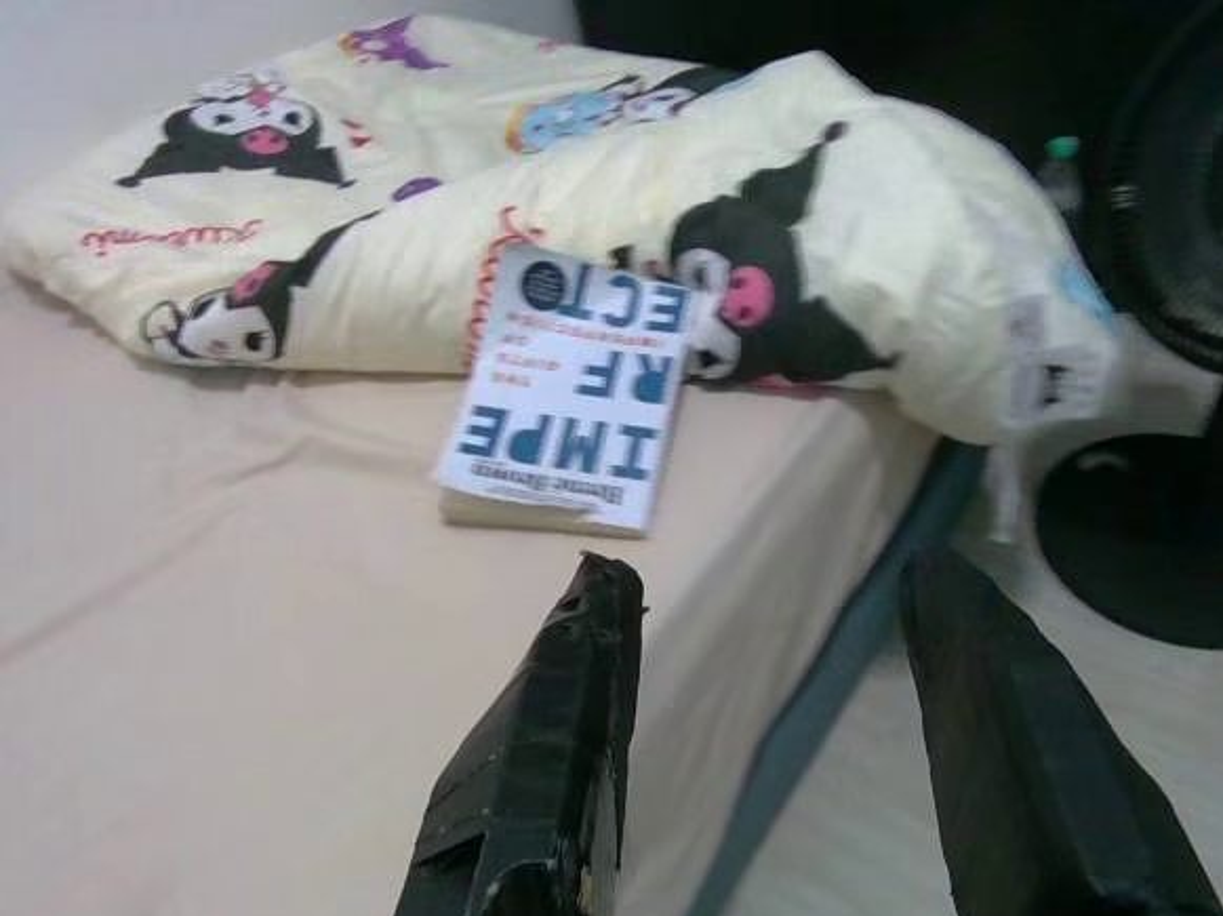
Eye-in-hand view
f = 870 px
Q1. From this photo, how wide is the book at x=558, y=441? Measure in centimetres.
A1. 14.4 centimetres

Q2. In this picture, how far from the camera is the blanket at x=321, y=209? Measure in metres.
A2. 0.829 metres

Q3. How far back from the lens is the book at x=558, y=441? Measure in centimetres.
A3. 58.1 centimetres

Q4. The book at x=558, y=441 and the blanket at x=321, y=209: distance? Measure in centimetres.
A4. 43.7 centimetres

